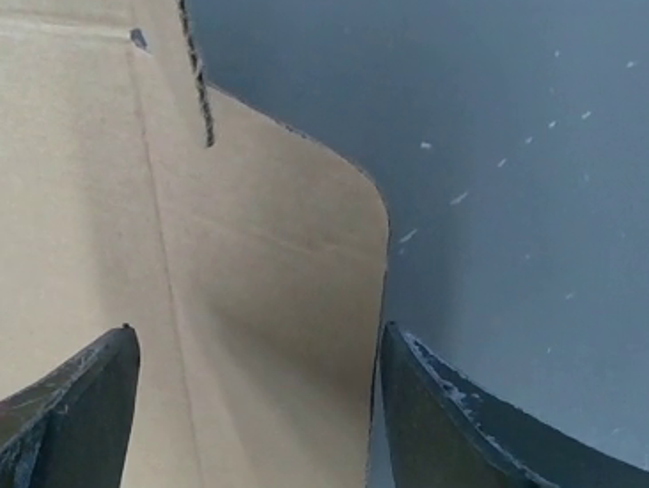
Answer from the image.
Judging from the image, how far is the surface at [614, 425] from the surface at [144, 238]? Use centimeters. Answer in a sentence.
The distance separating the surface at [614, 425] and the surface at [144, 238] is roughly 20.7 cm.

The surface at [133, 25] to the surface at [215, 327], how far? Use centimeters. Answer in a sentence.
Between the surface at [133, 25] and the surface at [215, 327], the distance is 7.0 cm.

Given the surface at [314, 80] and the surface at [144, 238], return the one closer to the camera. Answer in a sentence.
When the surface at [314, 80] and the surface at [144, 238] are compared by distance to the camera, the closer is the surface at [144, 238].

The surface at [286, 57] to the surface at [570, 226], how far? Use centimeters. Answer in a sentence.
The distance separating the surface at [286, 57] and the surface at [570, 226] is roughly 15.5 cm.

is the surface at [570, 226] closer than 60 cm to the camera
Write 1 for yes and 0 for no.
1

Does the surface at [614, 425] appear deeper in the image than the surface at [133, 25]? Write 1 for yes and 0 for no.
1

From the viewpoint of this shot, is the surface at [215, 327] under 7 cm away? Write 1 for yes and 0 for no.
0

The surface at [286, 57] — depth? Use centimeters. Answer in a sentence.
From where the picture was taken, the surface at [286, 57] is about 34.3 cm away.

